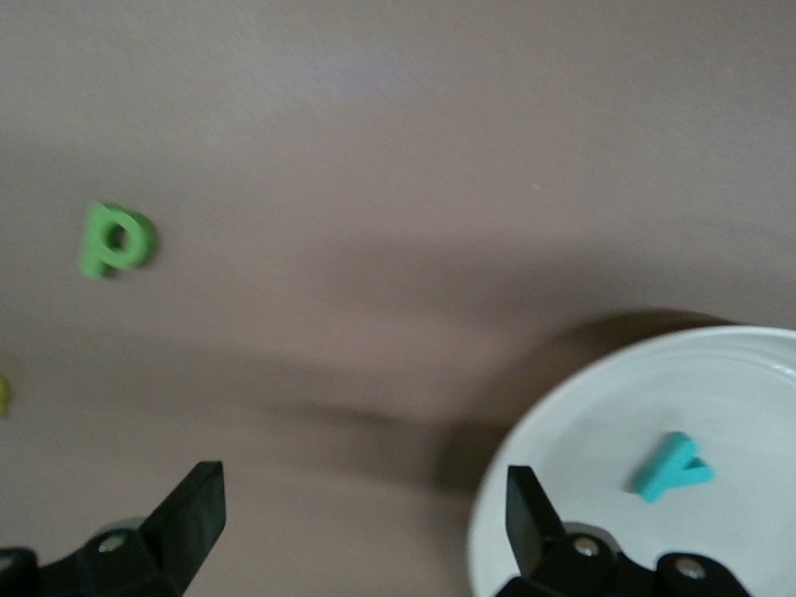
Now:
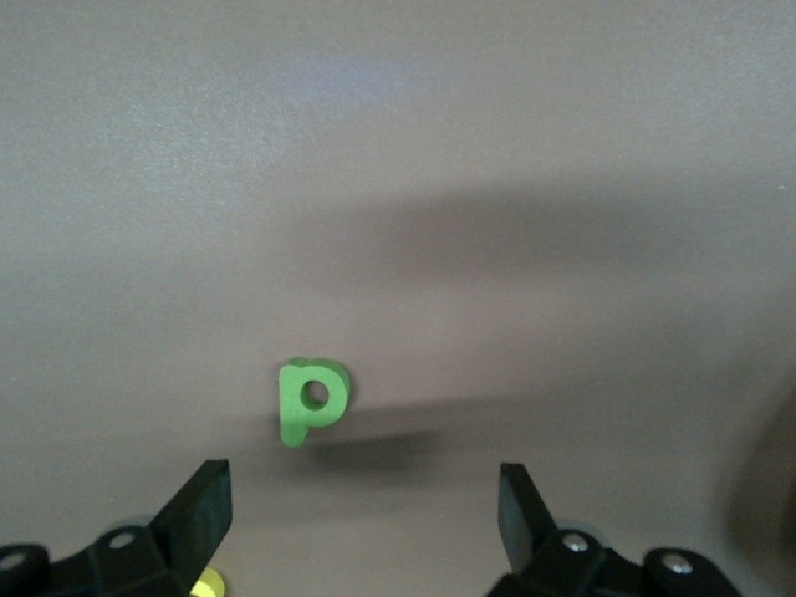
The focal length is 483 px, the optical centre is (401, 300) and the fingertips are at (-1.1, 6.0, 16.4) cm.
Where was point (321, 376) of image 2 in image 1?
[128, 225]
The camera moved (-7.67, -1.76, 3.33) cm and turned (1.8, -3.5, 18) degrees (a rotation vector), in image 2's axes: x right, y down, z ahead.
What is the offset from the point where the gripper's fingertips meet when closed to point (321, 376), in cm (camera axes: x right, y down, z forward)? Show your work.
Same point in image 1: (128, 225)
Lens distortion: small
Corrected for the turn = (128, 225) rotated by (-1.8, 3.5, -18) degrees = (159, 323)
Disparity in x = 159 - 321 = -162 px
Pixels from centre = 159 - 401 = -242 px
Depth = (focal length · move right - pixels from centre · move ahead) / disparity = (483 · (-7.67) - (-242) · 3.33) / (-162) = (-3704.61 - (-805.86)) / (-162) = -2898.75 / (-162) = 17.9 cm
Right of the camera = (x - centre x) · depth / focal length = (321 - 401) · 17.9 / 483 = -3.0 cm
Down from the camera = (y - centre y) · depth / focal length = (376 - 300) · 17.9 / 483 = 2.8 cm
From the fingertips = (right, down, depth) - fingertips = (-3.0, 2.8, 17.9) - (-1.1, 6.0, 16.4) = (-1.9, -3.2, 1.5) cm
Between the fingers? no
